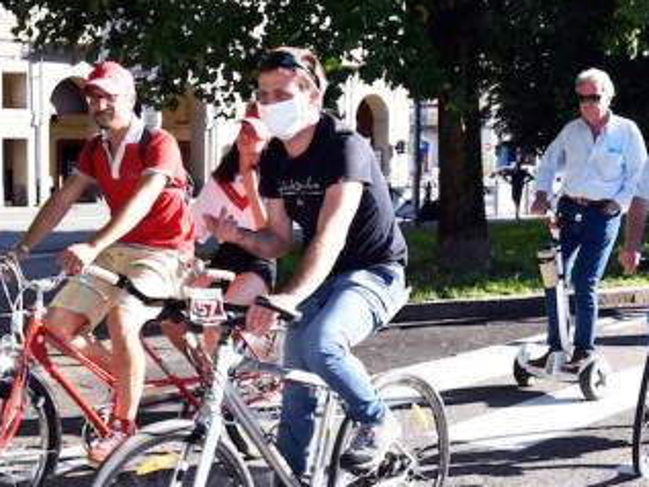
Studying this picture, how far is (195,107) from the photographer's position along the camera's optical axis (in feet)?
164

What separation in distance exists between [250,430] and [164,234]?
2.01 meters

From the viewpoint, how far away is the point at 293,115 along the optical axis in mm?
3854

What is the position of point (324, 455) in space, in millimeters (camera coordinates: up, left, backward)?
(-760, 0, -3882)

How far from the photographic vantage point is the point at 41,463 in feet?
15.7

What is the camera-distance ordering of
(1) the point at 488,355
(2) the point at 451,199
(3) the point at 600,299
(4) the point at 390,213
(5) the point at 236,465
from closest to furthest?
1. (5) the point at 236,465
2. (4) the point at 390,213
3. (1) the point at 488,355
4. (3) the point at 600,299
5. (2) the point at 451,199

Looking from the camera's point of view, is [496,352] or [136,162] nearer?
[136,162]

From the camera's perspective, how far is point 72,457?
5.45m

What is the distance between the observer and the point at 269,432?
3780 mm

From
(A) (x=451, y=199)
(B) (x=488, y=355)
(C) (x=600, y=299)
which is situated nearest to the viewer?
(B) (x=488, y=355)

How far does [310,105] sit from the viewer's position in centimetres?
390

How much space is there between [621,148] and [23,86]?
41.2 m

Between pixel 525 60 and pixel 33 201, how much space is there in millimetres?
27496

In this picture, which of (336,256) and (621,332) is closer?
(336,256)

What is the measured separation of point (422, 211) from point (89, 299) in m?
23.5

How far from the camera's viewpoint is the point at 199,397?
352cm

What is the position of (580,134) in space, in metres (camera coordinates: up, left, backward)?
(0.71, -1.66, -7.03)

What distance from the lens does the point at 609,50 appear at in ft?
44.6

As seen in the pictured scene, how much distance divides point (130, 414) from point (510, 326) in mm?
5757

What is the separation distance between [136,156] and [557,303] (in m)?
3.18

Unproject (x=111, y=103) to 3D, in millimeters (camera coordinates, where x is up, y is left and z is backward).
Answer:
(653, 992, -5052)

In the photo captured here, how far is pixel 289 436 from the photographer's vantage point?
393cm
